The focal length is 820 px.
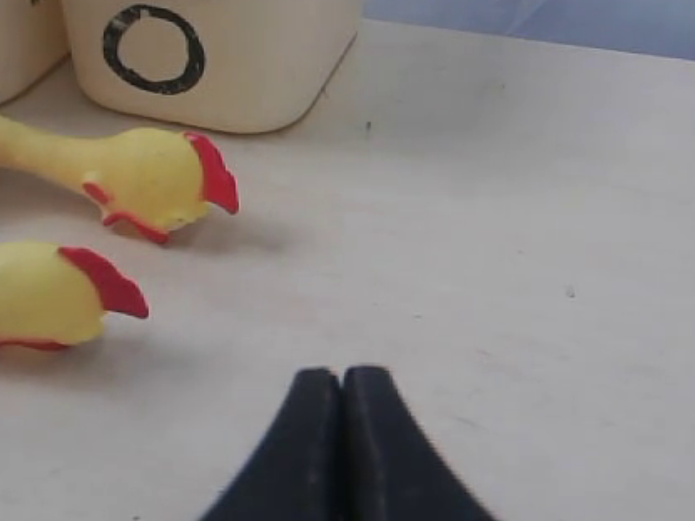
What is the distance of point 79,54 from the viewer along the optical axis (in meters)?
0.50

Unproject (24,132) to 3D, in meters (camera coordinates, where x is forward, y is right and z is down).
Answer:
(0.421, -0.166, -0.066)

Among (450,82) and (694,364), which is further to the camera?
(450,82)

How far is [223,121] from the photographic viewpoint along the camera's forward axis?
0.50m

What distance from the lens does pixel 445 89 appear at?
58.2 cm

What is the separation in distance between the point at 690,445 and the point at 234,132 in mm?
306

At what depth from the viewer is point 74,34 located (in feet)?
1.63

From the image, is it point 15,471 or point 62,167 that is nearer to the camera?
point 15,471

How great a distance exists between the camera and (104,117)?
518mm

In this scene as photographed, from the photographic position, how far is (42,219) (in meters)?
0.43

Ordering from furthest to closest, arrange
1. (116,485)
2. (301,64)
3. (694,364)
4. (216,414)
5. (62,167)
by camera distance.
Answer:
(301,64) > (62,167) > (694,364) > (216,414) > (116,485)

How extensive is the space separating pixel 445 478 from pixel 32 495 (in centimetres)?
26.2

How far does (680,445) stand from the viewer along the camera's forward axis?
346 mm

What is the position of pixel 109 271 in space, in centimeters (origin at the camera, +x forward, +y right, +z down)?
(33.9, -9.8, 0.4)

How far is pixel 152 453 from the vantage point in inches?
12.83

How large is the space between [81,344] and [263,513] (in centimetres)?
30.6

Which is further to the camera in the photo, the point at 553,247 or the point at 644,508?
the point at 553,247

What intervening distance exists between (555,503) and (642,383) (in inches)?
3.21

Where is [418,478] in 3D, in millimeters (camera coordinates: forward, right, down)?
(87, 7, 22)

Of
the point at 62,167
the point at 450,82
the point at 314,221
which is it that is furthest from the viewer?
the point at 450,82

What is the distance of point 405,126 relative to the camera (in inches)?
21.08

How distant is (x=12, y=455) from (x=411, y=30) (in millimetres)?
462

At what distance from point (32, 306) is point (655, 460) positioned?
0.25 meters
